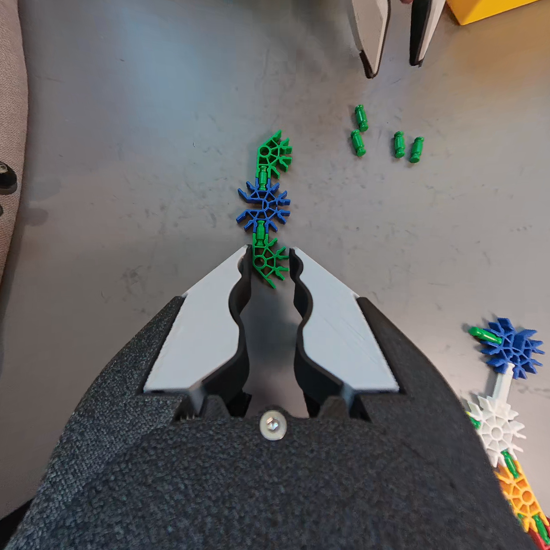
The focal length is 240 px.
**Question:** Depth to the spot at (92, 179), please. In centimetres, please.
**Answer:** 15.5

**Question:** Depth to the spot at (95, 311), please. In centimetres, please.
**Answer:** 14.4

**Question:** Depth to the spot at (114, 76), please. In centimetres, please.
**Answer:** 16.5

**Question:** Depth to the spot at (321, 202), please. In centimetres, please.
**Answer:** 16.3

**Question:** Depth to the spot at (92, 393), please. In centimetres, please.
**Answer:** 6.2

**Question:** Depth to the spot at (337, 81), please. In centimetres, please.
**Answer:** 17.6

